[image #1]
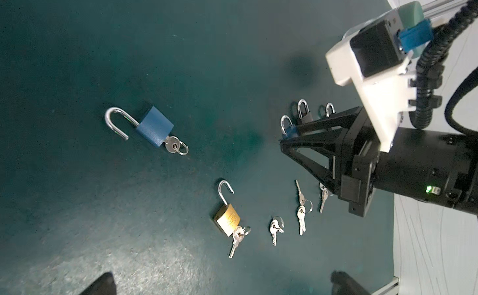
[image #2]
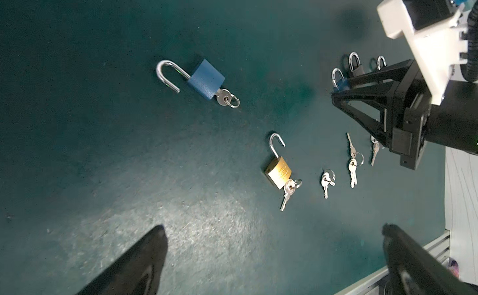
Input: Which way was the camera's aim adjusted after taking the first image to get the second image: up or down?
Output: Down
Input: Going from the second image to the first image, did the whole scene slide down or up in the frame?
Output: Down
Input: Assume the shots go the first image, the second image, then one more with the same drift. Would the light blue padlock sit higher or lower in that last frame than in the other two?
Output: Higher
